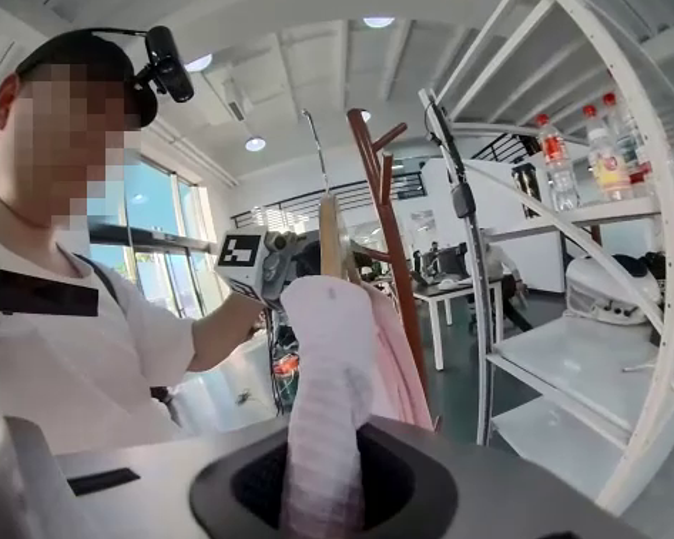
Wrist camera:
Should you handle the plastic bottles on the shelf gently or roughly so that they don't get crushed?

Gently

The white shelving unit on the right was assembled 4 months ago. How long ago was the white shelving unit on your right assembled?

4 months ago

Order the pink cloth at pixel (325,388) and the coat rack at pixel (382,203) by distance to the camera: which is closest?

pink cloth

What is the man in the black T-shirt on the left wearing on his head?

The man on the left is wearing a dark cap with a camera attached, but his T-shirt is white, not black.

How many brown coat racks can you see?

You can see one brown coat rack.

